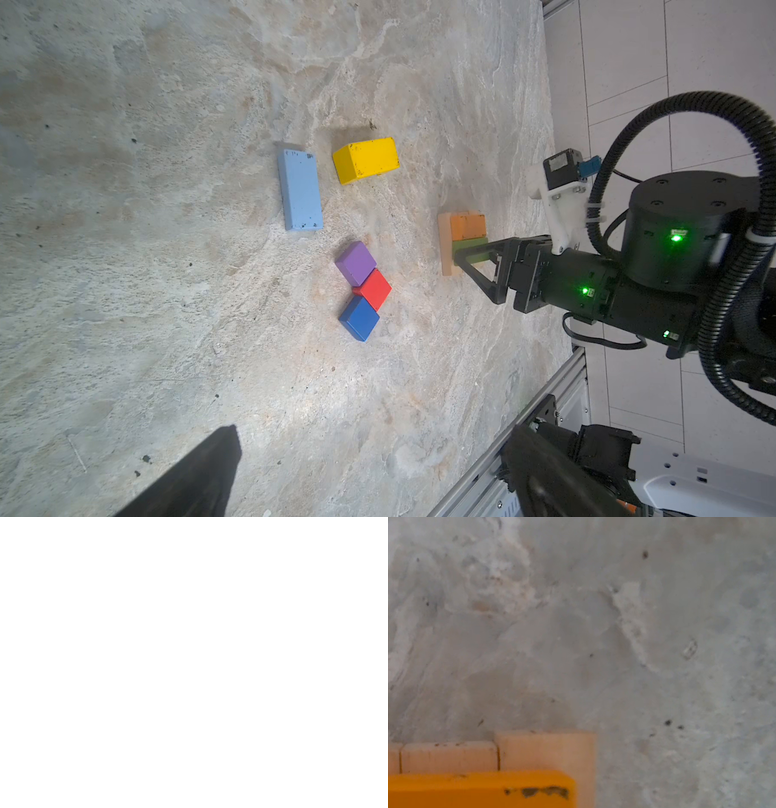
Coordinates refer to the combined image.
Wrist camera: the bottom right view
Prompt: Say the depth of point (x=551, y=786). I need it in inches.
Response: ~3.2 inches

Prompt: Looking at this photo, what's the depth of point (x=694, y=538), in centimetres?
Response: ~12.8 centimetres

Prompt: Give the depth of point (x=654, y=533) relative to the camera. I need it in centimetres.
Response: ~12.4 centimetres

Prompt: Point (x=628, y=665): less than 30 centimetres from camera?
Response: Yes

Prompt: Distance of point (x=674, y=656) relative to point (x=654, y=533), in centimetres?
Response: ~3.2 centimetres

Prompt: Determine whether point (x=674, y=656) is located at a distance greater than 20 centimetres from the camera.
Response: No

